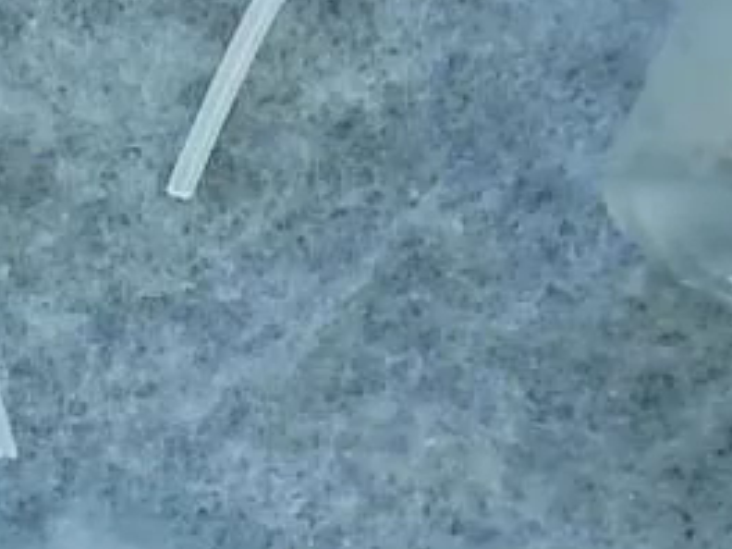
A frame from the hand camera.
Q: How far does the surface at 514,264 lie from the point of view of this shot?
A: 139 mm.
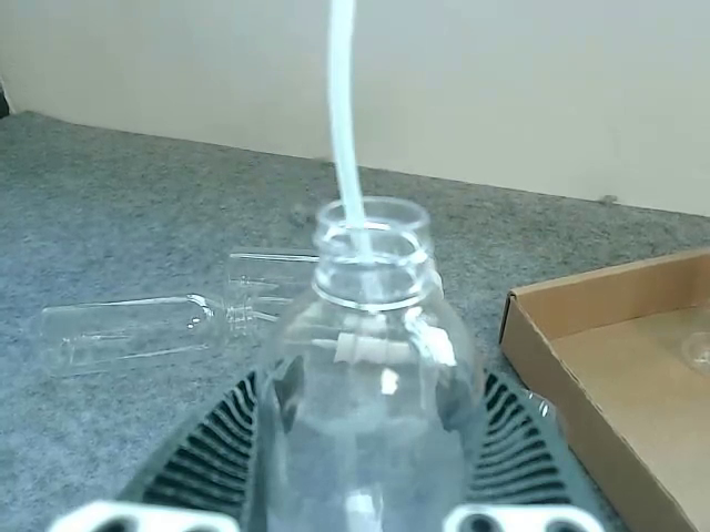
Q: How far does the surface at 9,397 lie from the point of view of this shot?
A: 271 mm.
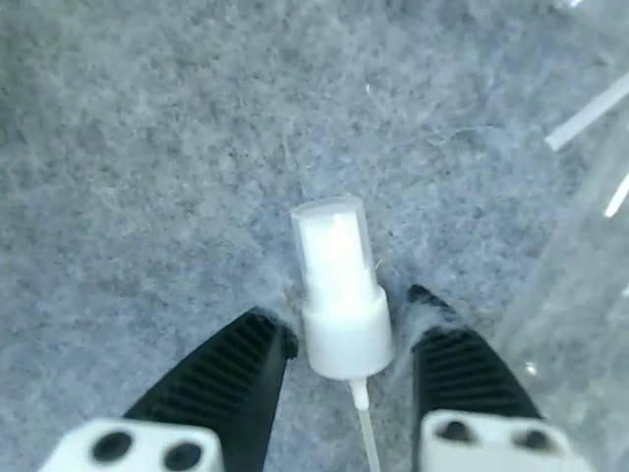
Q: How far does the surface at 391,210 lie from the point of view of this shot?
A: 116 mm.
